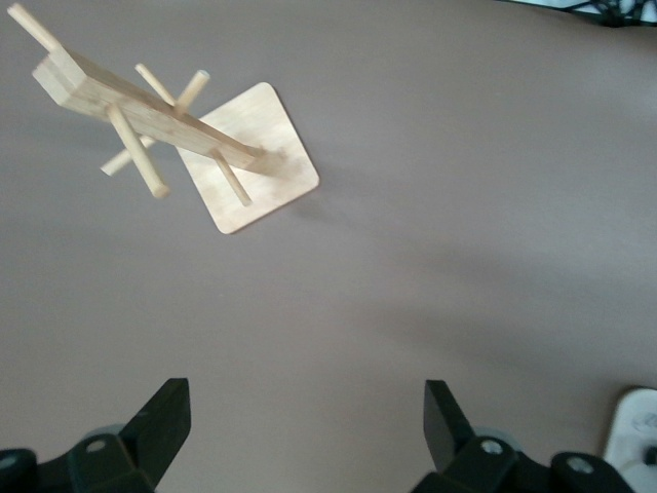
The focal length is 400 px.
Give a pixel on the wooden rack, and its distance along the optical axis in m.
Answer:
(204, 154), 0.425 m

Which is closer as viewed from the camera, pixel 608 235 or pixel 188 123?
pixel 188 123

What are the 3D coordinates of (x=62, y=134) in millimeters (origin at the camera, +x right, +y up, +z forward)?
(-406, 175, 593)

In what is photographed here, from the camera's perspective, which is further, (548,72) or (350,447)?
(350,447)

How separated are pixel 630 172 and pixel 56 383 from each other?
886 mm

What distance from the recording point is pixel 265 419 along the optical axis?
0.59 meters

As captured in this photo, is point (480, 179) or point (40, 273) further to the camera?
point (40, 273)

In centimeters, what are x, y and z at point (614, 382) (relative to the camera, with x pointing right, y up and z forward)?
(38.2, -17.8, 53.3)

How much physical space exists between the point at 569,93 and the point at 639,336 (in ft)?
1.09

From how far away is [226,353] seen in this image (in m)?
0.59

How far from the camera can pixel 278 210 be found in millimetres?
565

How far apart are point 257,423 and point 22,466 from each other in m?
0.54

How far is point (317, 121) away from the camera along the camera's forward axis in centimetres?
54.9

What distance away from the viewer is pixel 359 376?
1.870ft

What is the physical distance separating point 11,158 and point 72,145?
0.335ft

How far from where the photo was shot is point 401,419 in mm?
568

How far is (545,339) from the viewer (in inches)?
21.21

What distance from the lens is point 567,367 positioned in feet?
1.77
